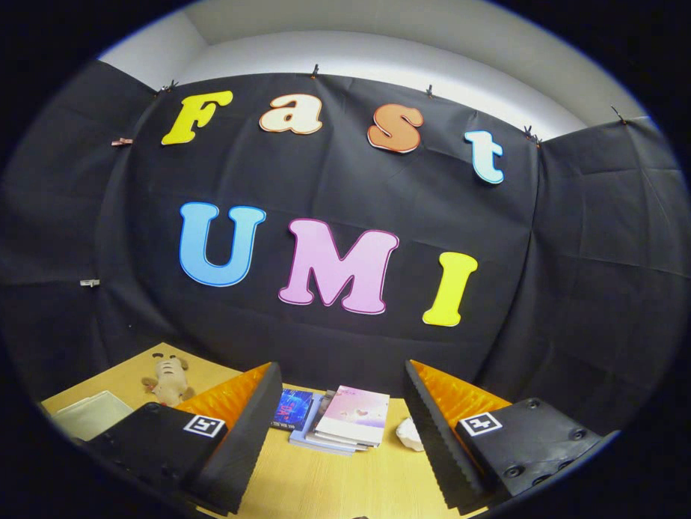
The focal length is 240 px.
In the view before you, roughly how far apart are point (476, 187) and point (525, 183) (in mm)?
315

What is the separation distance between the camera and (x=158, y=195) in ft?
2.618

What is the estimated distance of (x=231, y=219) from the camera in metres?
0.816

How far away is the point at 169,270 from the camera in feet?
2.673

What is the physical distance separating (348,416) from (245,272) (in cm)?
62.9

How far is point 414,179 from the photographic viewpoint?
857 millimetres

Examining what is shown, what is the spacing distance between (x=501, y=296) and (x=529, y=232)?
0.366m

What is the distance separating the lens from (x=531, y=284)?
87.3 cm

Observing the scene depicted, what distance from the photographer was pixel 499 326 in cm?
89.3

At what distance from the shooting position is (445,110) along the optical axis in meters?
0.856

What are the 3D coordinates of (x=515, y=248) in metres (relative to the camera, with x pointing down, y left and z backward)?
(-0.063, -0.742, -0.888)

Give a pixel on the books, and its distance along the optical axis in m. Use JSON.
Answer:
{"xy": [340, 422], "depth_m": 0.467}

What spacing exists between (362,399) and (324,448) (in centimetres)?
21.0

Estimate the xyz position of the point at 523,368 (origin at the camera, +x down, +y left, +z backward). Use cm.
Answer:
(56.4, -81.5, -79.3)

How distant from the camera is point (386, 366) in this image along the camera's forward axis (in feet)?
2.787
